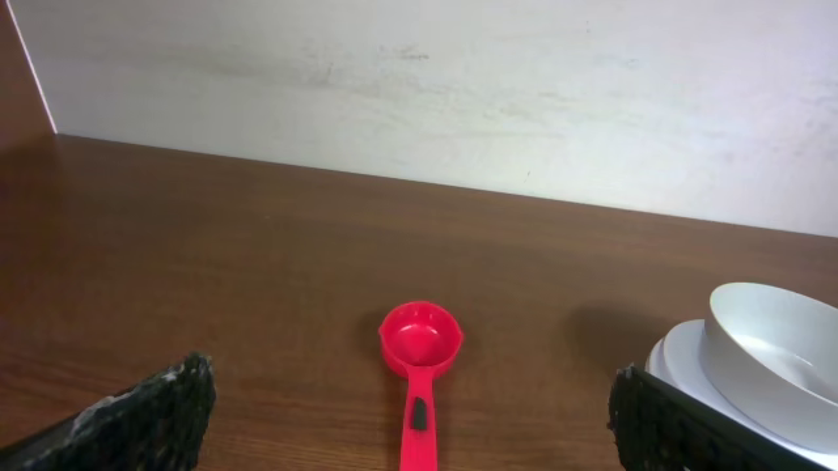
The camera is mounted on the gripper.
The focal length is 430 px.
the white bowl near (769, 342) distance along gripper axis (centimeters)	18.1
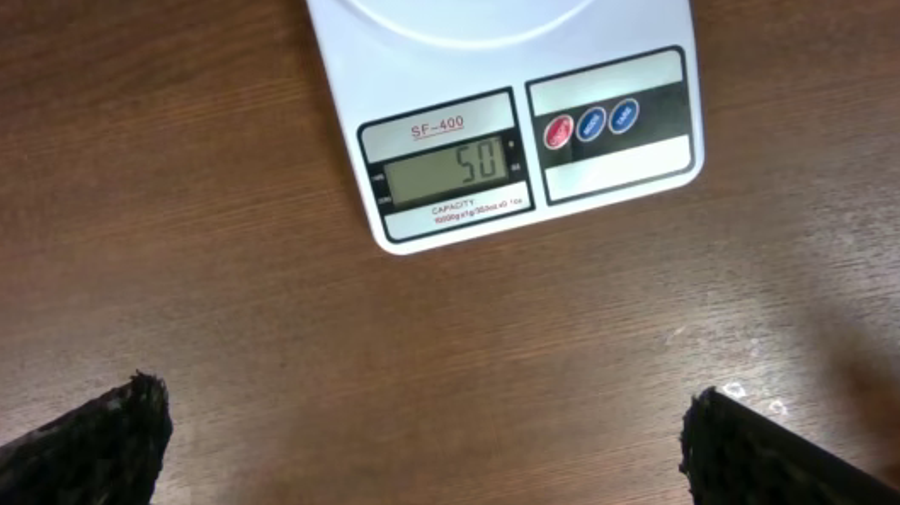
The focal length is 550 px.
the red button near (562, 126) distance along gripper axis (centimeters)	16.2
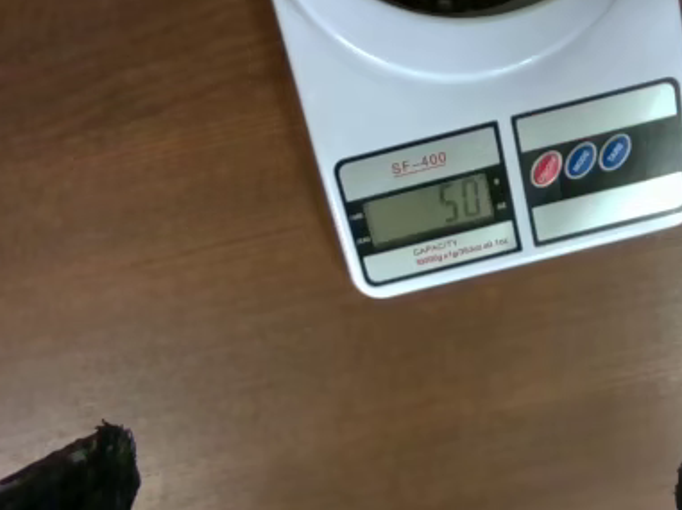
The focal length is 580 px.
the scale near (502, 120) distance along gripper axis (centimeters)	16.4
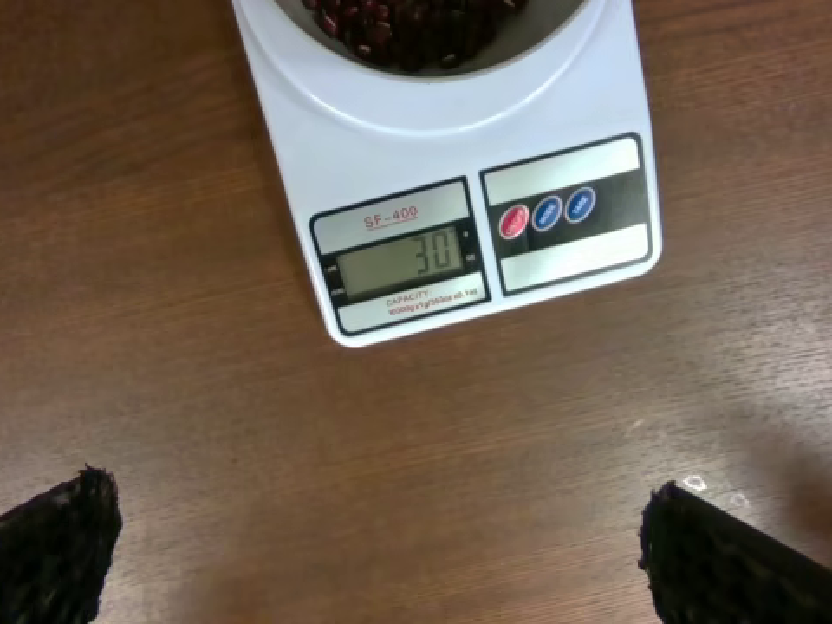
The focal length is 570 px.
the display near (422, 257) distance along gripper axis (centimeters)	15.8
